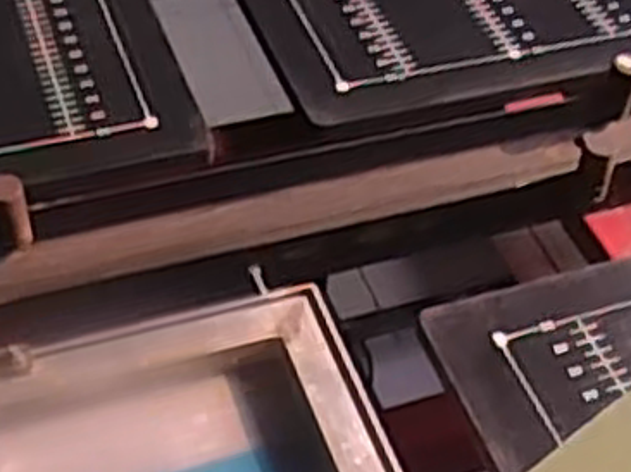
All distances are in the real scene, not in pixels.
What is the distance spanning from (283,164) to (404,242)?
12.5 centimetres

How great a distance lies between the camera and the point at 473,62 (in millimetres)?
955

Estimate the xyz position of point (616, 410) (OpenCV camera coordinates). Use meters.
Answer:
(0.190, 0.110, 0.716)

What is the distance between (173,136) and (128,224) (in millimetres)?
98

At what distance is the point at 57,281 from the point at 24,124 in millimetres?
161

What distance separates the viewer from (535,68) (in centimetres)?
94.7

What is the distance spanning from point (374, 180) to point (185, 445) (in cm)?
26.6

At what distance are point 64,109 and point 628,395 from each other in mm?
466

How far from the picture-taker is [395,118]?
0.91 metres

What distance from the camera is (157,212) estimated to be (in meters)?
0.82

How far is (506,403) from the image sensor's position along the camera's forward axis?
2.375ft

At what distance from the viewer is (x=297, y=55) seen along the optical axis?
0.94 metres

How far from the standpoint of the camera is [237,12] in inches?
38.78

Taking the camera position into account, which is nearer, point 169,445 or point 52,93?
point 169,445

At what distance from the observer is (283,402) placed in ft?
2.26

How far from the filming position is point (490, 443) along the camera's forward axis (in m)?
0.70

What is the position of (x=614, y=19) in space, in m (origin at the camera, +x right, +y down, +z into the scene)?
(0.261, -0.189, 0.989)

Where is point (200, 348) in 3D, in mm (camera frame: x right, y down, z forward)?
(-70, 70, 710)

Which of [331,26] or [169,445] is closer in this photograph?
[169,445]

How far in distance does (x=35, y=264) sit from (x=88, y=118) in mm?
155
